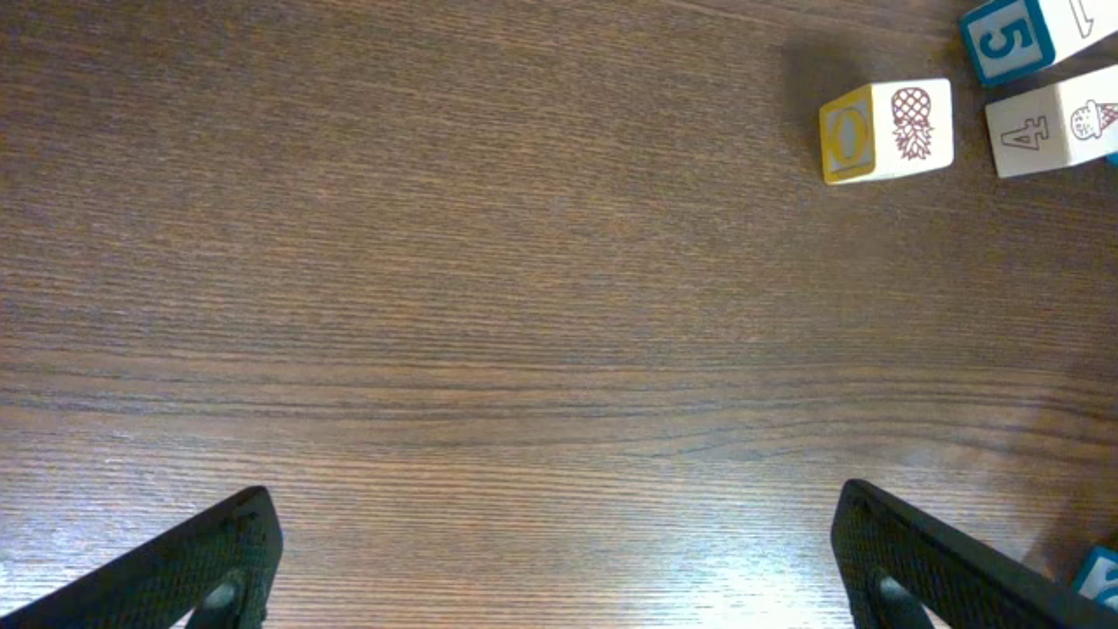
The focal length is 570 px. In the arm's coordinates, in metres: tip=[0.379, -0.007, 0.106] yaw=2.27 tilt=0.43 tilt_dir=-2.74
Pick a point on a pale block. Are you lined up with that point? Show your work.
Pale block: pixel (886, 130)
Spot straight below the gripper: (515, 391)
Gap right in the picture ≈ 0.123 m
Gap up in the picture ≈ 0.094 m
Picture right, in the arm's axes = (cos(yaw), sin(yaw)) = (cos(2.27), sin(2.27)) = (-0.644, 0.765)
Picture up, in the arm's axes = (-sin(yaw), cos(yaw)) = (-0.765, -0.644)
Move = gap right × picture right + gap up × picture up = 0.123 × (-0.644, 0.765) + 0.094 × (-0.765, -0.644) = (-0.151, 0.034) m
New position = tip + move = (0.379, -0.007) + (-0.151, 0.034) = (0.228, 0.027) m
Distance to move = √((-0.151)² + 0.034²) = 0.155 m
Lined up (within 0.02 m)? 0.155 ≥ 0.02, so no
